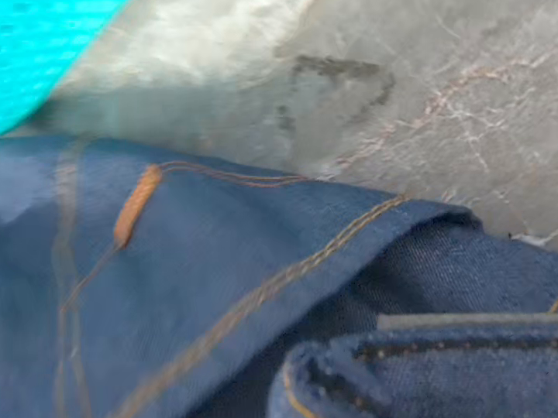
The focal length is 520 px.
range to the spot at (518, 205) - 7 inches.
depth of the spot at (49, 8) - 7 inches.
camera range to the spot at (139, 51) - 9 inches.
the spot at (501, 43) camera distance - 6 inches.
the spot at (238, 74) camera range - 8 inches.
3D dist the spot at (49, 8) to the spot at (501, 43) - 6 inches.
